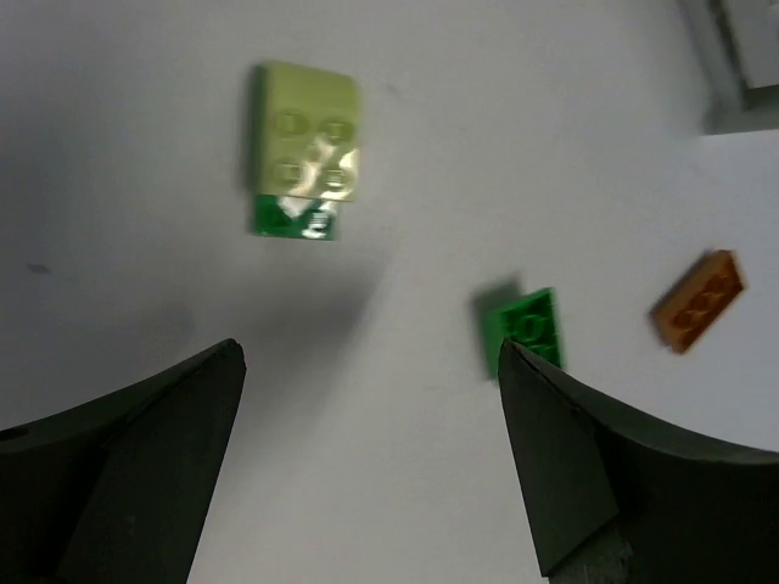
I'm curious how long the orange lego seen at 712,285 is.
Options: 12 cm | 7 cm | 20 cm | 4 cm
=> 7 cm
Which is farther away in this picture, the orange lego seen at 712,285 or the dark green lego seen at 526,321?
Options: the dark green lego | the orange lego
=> the orange lego
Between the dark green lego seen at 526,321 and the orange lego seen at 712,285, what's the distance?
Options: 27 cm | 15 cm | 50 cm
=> 15 cm
